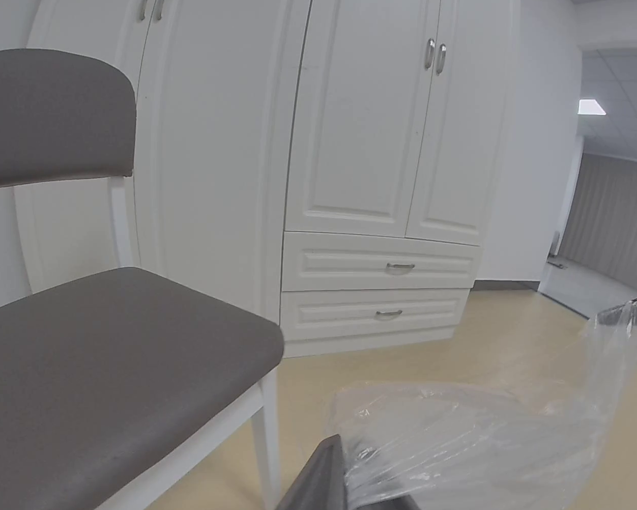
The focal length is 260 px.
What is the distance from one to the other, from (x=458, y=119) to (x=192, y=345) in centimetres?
97.4

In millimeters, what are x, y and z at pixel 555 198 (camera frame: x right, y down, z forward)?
(2008, -586, 1764)

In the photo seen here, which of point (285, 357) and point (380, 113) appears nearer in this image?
point (380, 113)

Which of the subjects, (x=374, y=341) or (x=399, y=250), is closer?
(x=399, y=250)

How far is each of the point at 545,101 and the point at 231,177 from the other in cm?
229.3

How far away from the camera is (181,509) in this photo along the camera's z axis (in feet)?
1.11

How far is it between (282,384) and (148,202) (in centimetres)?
64.9

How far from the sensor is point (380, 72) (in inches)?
27.06

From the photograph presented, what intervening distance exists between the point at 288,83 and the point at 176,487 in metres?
0.98

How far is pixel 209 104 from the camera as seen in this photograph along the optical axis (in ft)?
2.00

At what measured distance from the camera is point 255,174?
2.267 feet

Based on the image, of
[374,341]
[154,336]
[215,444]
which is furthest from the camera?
[374,341]

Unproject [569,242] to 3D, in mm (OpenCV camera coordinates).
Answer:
(5240, -534, 4176)

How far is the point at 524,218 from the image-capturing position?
171.8 cm

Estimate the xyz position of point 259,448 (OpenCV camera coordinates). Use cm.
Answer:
(-8.7, 25.7, 29.4)

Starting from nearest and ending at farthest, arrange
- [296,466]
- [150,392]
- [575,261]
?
[150,392] → [296,466] → [575,261]

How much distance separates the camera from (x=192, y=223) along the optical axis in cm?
68.1

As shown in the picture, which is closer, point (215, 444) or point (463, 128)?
point (215, 444)

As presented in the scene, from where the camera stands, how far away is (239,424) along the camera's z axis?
0.23 metres

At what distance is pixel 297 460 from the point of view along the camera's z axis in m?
0.50

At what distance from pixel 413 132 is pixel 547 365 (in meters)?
1.18

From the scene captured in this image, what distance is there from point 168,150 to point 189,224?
197mm

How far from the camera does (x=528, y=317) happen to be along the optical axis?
4.613 feet
